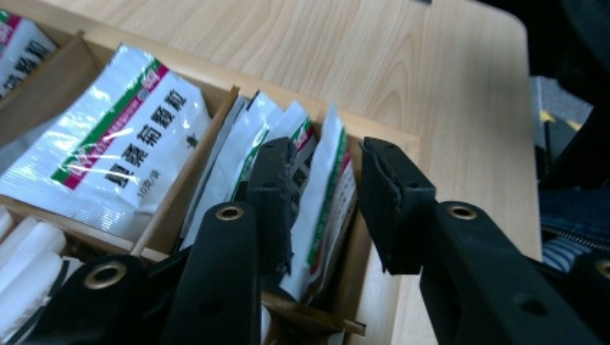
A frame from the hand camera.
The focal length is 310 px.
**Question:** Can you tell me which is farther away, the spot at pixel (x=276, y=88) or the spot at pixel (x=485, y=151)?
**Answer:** the spot at pixel (x=485, y=151)

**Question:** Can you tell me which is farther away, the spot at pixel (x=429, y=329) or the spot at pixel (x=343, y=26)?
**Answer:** the spot at pixel (x=343, y=26)

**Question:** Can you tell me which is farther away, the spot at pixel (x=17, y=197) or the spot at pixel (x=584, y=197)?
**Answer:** the spot at pixel (x=584, y=197)

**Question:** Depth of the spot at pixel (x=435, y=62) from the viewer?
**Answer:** 27.5 centimeters

